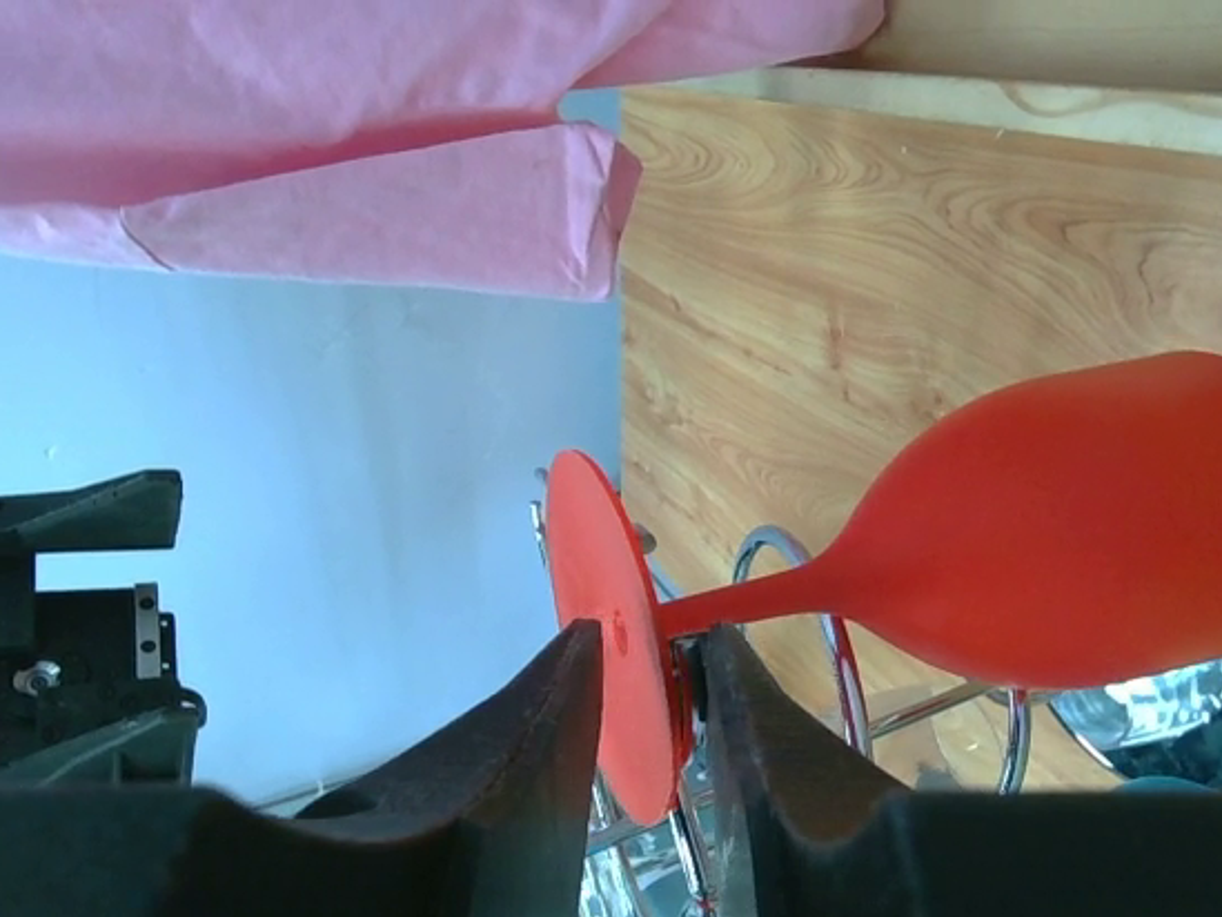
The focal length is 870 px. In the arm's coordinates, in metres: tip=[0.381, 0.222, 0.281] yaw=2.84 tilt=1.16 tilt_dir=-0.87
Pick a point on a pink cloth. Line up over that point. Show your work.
Pink cloth: at (348, 139)
Going straight down, the gripper lands at: (679, 636)
Gap right in the picture ≈ -0.264 m
Gap up in the picture ≈ 0.096 m
Picture right, in the arm's axes = (cos(yaw), sin(yaw)) = (cos(2.84), sin(2.84)) = (-0.955, 0.297)
Picture up, in the arm's axes = (-sin(yaw), cos(yaw)) = (-0.297, -0.955)
Move = gap right × picture right + gap up × picture up = -0.264 × (-0.955, 0.297) + 0.096 × (-0.297, -0.955) = (0.224, -0.170) m
Target = tip + move = (0.381, 0.222) + (0.224, -0.170) = (0.605, 0.052) m
Distance to move = √(0.224² + (-0.170)²) = 0.281 m
Lined up before moving (within 0.02 m)? 0.281 ≥ 0.02, so no
